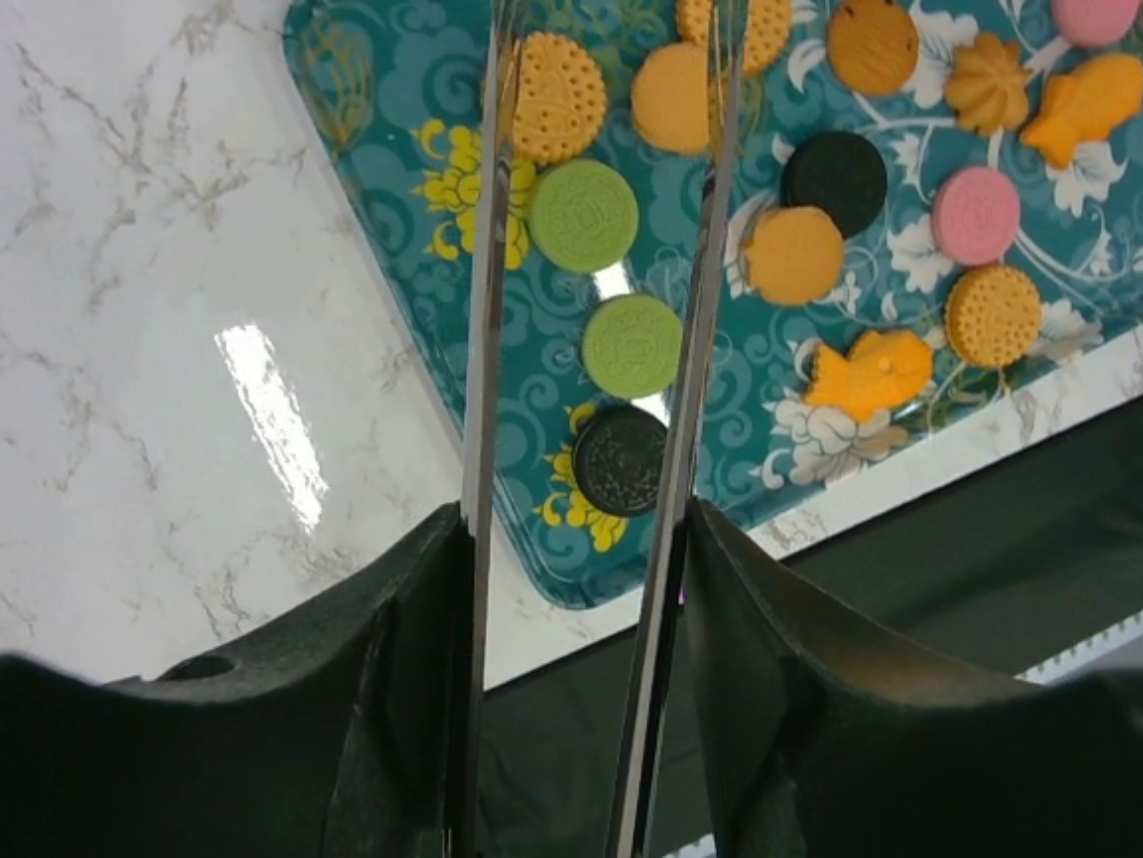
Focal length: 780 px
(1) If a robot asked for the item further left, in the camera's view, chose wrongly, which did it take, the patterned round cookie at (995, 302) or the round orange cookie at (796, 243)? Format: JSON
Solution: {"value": "the patterned round cookie"}
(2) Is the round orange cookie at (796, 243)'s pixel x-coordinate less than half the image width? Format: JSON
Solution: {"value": "no"}
